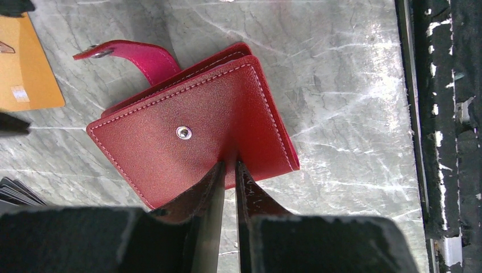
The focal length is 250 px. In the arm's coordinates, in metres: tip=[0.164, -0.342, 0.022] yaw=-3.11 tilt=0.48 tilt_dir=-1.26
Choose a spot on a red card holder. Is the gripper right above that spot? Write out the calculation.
Red card holder: pixel (211, 102)
Where the gripper would land: (233, 156)
Error right in the picture ≈ -0.008 m
Error up in the picture ≈ 0.042 m
Picture right, in the arm's axes = (cos(yaw), sin(yaw)) = (cos(-3.11), sin(-3.11)) = (-1.000, -0.032)
Picture up, in the arm's axes = (-sin(yaw), cos(yaw)) = (0.032, -1.000)
Move = error right · picture right + error up · picture up = -0.008 · (-1.000, -0.032) + 0.042 · (0.032, -1.000) = (0.009, -0.042) m
Goal = tip + move = (0.164, -0.342) + (0.009, -0.042) = (0.173, -0.384) m
Distance to move = √(0.009² + (-0.042)²) = 0.043 m
Lined up (within 0.02 m)? 0.043 ≥ 0.02, so no
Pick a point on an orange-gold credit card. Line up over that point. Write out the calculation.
Orange-gold credit card: pixel (30, 92)
Where the gripper would land: (233, 156)
Error right in the picture ≈ -0.132 m
Error up in the picture ≈ 0.039 m
Picture right, in the arm's axes = (cos(yaw), sin(yaw)) = (cos(-3.11), sin(-3.11)) = (-1.000, -0.032)
Picture up, in the arm's axes = (-sin(yaw), cos(yaw)) = (0.032, -1.000)
Move = error right · picture right + error up · picture up = -0.132 · (-1.000, -0.032) + 0.039 · (0.032, -1.000) = (0.133, -0.035) m
Goal = tip + move = (0.164, -0.342) + (0.133, -0.035) = (0.297, -0.377) m
Distance to move = √(0.133² + (-0.035)²) = 0.138 m
Lined up before the move (within 0.02 m)? 0.138 ≥ 0.02, so no
